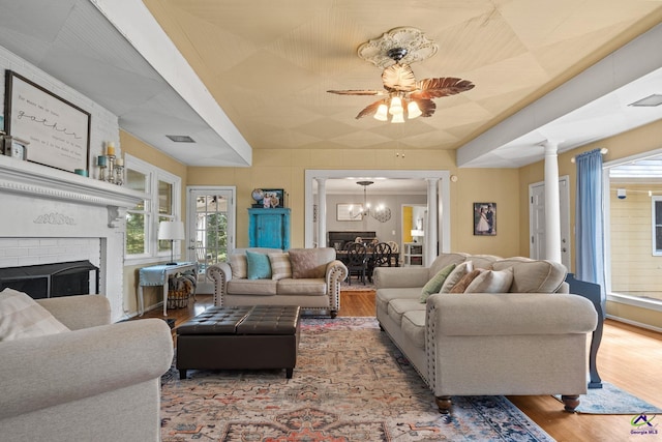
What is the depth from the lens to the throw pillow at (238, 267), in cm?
511.9
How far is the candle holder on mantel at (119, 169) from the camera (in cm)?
394.7
